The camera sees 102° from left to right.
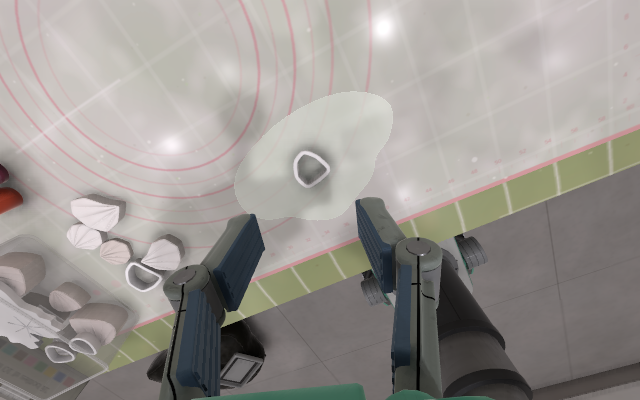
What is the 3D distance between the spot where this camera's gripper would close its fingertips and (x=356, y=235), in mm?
132

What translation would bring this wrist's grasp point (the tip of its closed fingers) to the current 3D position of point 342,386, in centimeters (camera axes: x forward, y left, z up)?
(-8.1, -1.0, -1.5)

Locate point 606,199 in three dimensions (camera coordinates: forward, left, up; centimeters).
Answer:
(107.7, -119.1, 0.2)

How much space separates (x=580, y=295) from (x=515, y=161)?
1673mm

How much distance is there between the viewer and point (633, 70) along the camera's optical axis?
190mm

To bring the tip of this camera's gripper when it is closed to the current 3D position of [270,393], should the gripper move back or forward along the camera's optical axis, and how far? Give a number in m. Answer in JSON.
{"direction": "back", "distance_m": 0.080}

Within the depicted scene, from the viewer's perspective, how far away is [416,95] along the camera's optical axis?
19.6cm

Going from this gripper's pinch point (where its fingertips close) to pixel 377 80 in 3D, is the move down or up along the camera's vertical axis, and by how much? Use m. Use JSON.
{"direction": "up", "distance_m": 0.106}

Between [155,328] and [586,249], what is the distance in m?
1.670

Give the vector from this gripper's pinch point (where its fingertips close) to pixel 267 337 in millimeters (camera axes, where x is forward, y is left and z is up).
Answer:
(1306, 284, -743)

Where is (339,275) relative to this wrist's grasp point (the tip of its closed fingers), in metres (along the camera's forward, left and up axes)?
(0.147, -0.026, -0.062)

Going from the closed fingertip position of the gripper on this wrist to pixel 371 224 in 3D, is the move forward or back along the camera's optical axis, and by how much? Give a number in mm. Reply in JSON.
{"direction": "back", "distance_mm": 19}

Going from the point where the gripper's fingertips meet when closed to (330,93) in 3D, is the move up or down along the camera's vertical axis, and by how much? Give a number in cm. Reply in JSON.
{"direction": "up", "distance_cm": 9.7}

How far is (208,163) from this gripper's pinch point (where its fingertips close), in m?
0.136

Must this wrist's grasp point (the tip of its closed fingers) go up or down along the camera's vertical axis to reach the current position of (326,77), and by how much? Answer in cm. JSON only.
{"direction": "up", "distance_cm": 10.7}

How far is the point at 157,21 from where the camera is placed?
6.86 inches

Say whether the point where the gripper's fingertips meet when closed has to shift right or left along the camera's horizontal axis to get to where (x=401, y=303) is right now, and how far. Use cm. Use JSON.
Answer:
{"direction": "right", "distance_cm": 2.8}

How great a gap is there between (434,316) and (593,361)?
2.372 m

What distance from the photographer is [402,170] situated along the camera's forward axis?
222mm

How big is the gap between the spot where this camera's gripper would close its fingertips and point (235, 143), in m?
0.123
